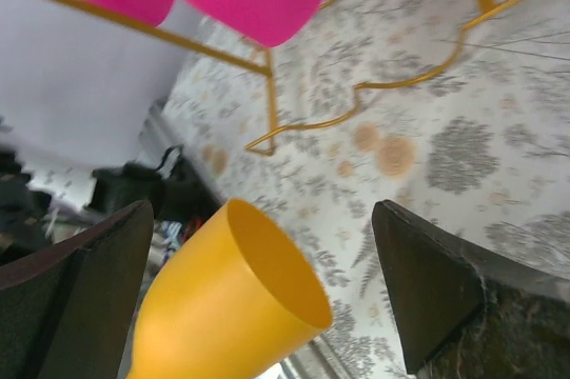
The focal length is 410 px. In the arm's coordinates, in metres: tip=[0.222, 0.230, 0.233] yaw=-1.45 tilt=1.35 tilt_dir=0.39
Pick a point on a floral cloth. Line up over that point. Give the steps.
Floral cloth: at (485, 148)
Where the gripper would land: (512, 251)
Error right in the picture: about -0.004 m
Error up in the picture: about 0.078 m
Picture right, in the arm's axes = (cos(yaw), sin(yaw)) = (cos(-1.45), sin(-1.45)) = (0.121, -0.993)
Picture up, in the arm's axes = (-sin(yaw), cos(yaw)) = (0.993, 0.121)
Move = error right * picture right + error up * picture up = -0.004 * (0.121, -0.993) + 0.078 * (0.993, 0.121) = (0.077, 0.013) m
Target = tip + move = (0.222, 0.230) + (0.077, 0.013) = (0.299, 0.243) m
Length of the move = sqrt(0.077^2 + 0.013^2) = 0.078 m
Lined up before moving (within 0.02 m)? 0.078 >= 0.02, so no
